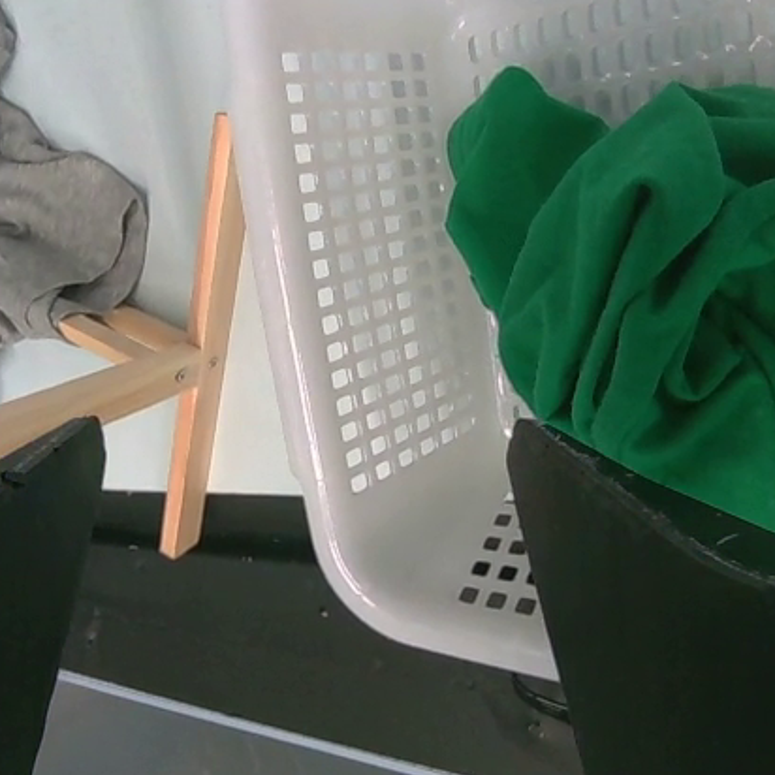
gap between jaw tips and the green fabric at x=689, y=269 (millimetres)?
87
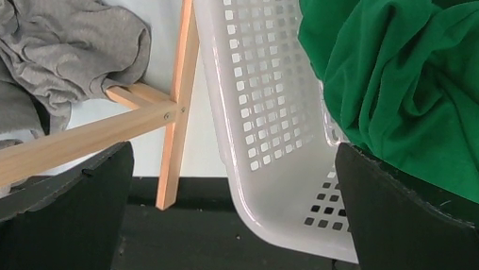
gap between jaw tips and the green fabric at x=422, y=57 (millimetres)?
90
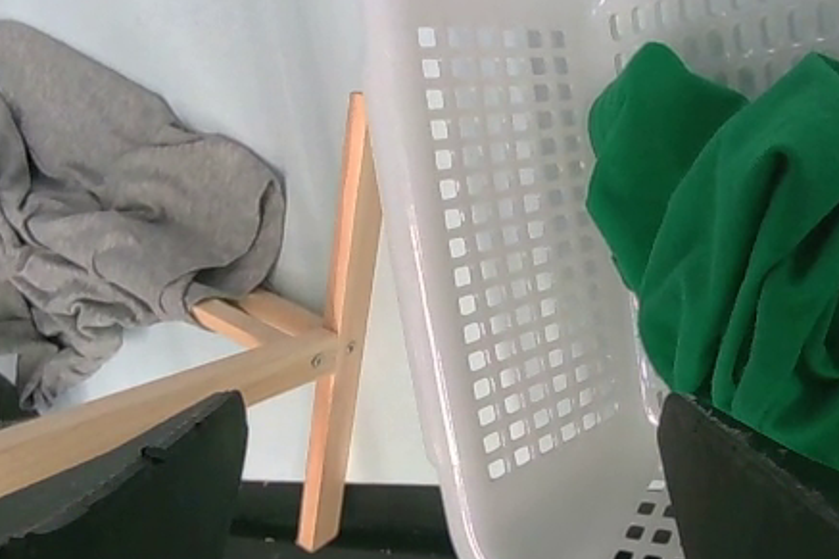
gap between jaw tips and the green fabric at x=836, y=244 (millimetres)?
86
